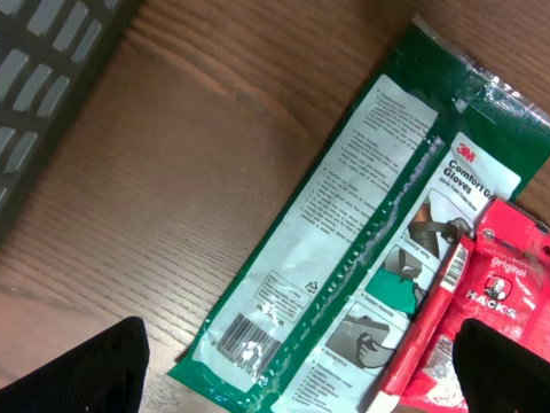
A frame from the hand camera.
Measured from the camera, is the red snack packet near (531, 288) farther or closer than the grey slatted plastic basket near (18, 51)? farther
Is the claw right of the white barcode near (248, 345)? yes
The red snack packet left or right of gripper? right
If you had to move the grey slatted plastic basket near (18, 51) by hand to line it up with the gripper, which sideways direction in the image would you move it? right
